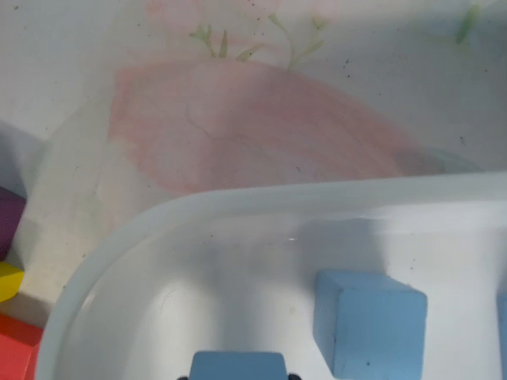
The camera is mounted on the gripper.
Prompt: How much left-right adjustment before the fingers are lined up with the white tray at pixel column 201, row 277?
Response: Left by 1.6 centimetres

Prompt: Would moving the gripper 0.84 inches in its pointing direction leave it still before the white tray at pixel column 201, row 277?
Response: Yes

